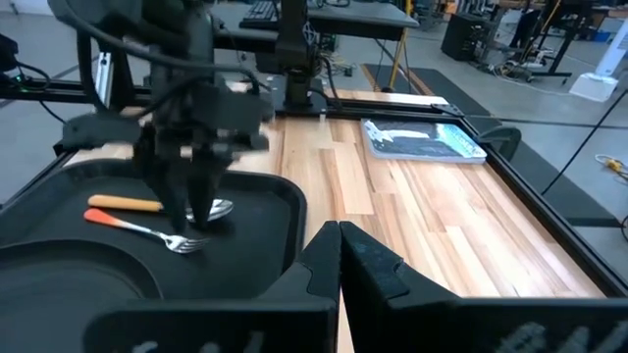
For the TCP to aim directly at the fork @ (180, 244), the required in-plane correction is 16 centimetres left and 15 centimetres down.
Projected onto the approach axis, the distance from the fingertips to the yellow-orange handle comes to 27 centimetres.
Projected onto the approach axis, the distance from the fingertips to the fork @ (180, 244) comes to 22 centimetres.
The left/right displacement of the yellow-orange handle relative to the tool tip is 28 centimetres left.
